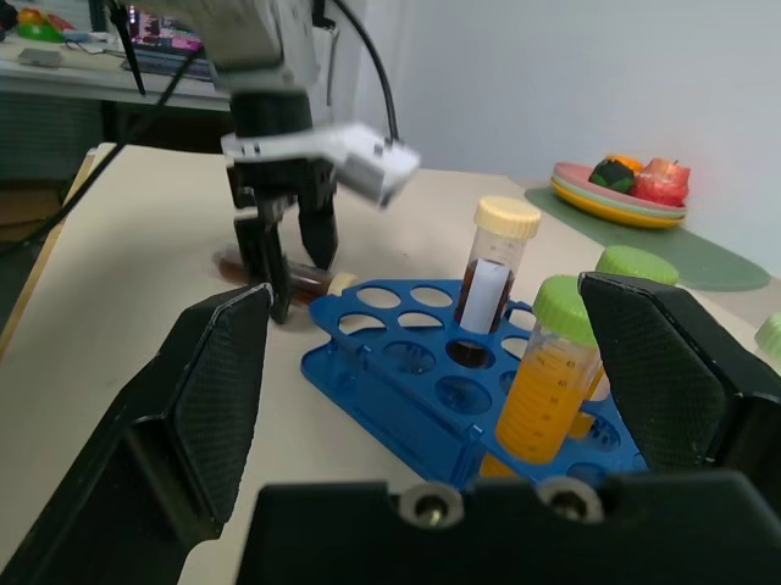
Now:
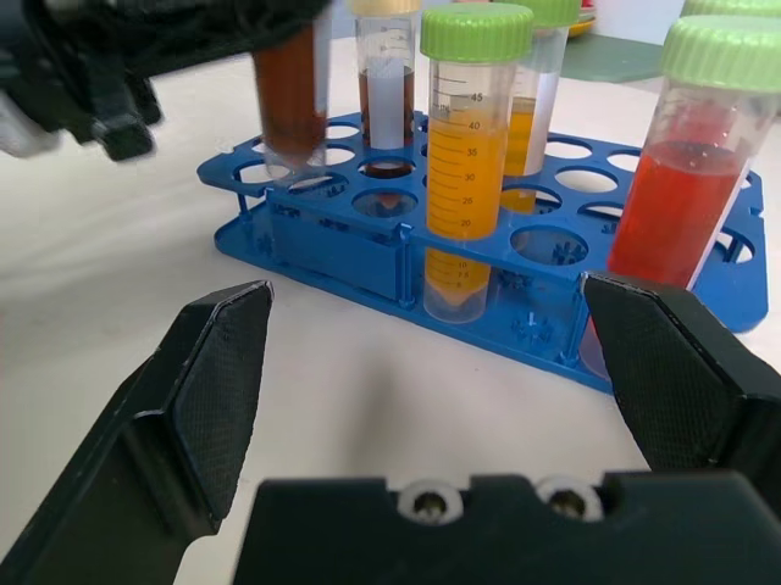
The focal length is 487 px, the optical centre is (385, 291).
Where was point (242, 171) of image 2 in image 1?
[344, 317]
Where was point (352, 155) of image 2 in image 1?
[440, 325]
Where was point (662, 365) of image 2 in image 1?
on the gripper
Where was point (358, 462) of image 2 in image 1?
out of view
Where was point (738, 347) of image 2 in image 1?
on the gripper
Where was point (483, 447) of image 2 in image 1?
out of view
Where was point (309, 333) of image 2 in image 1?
hidden
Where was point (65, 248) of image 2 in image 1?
hidden
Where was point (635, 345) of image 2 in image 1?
on the gripper
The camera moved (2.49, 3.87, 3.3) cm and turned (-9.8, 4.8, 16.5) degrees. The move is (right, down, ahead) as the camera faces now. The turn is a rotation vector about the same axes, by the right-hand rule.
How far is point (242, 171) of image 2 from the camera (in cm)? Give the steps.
Same point in image 1: (344, 317)
Lens distortion: small
With the camera's turn undone = (344, 317) rotated by (9.8, -4.8, -16.5) degrees = (300, 251)
Shift in y = 251 - 171 = 80 px
Pixels from centre = 251 - 291 = -40 px
Depth = (focal length * move down - pixels from centre * move ahead) / shift = (487 * 3.87 - (-40) * 3.3) / 80 = (1884.69 - (-132)) / 80 = 2016.69 / 80 = 25.2 cm
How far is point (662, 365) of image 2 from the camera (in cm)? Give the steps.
Same point in image 1: it moves with the camera, so can't triangulate
Estimated depth: about 7.5 cm
